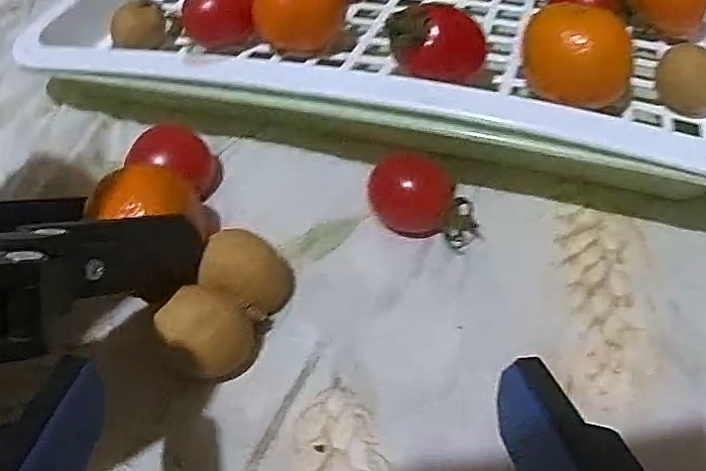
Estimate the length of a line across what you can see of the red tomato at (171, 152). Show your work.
True span ≈ 3.1 cm
Endpoints: (138, 137), (219, 174)
Apparent span = √((219 − 138)² + (174 − 137)²) = 89 px
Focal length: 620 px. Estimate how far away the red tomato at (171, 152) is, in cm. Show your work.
Distance = focal length × true span / apparent span = 620 × 3.1 / 89 = 21.6 cm
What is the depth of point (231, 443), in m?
0.147
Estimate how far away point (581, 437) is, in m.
0.081
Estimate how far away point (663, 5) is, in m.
0.212
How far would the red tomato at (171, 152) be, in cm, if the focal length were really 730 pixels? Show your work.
Distance = focal length × true span / apparent span = 730 × 3.1 / 89 = 25.4 cm
